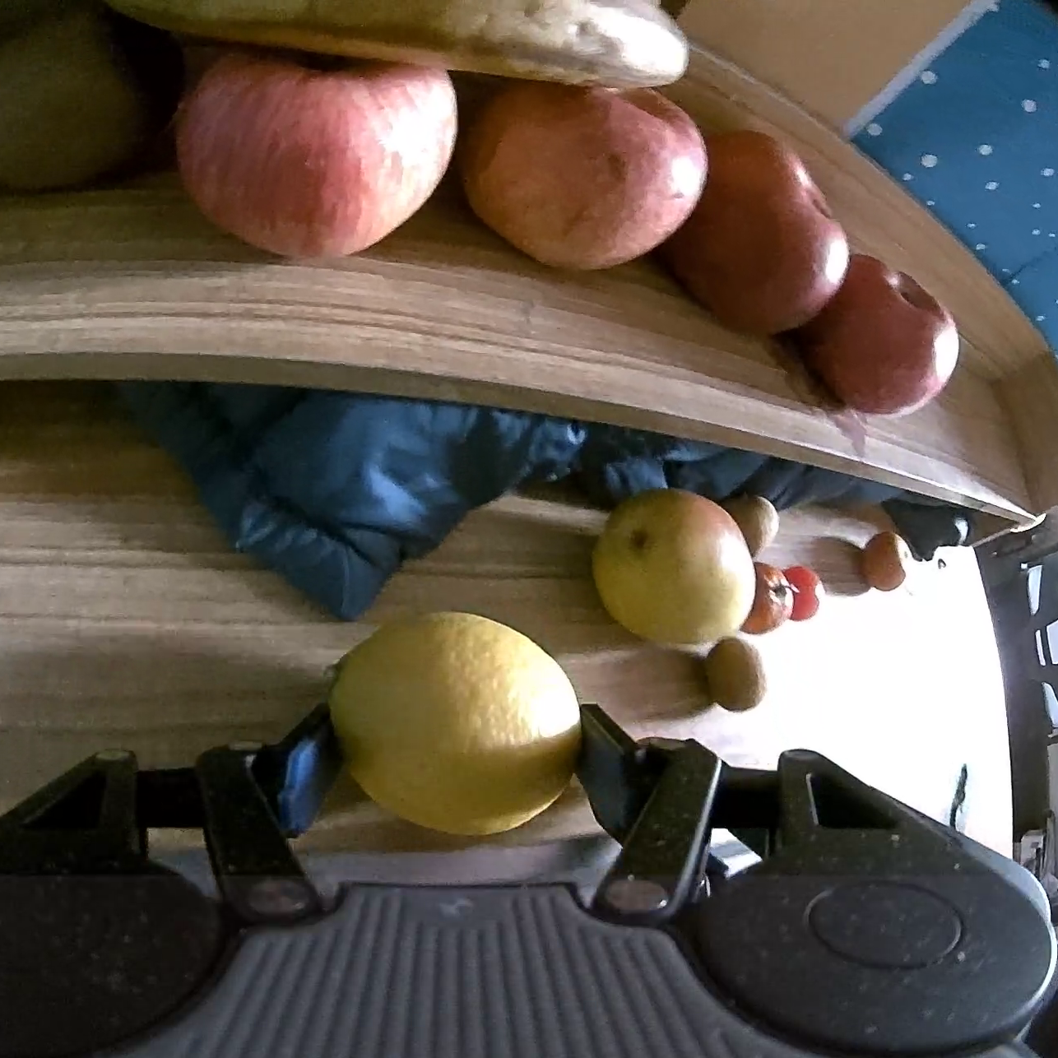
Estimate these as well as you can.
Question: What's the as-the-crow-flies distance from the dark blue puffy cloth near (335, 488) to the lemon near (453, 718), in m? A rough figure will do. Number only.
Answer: 0.07

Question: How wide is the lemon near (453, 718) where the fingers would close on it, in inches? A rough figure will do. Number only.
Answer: 2

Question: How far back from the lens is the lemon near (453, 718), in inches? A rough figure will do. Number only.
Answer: 5

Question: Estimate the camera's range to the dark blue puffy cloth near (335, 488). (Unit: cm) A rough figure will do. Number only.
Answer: 16

